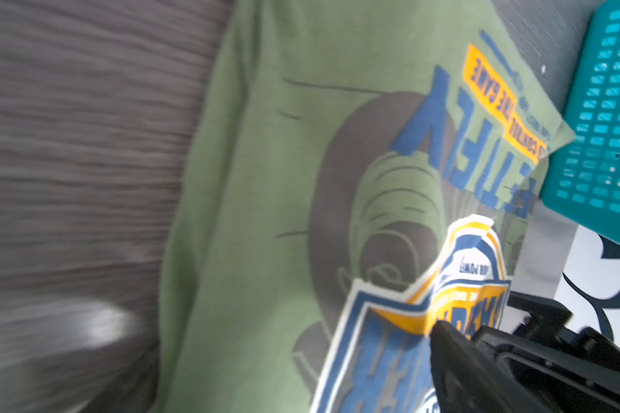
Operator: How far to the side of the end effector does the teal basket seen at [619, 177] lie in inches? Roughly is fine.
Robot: Estimate: 11 inches to the right.
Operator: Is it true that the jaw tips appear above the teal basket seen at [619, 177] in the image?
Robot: No.
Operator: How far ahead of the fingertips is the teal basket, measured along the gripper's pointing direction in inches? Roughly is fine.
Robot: Approximately 6 inches.
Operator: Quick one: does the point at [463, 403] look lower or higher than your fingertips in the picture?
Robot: In the picture, the point at [463, 403] appears lower than the fingertips.
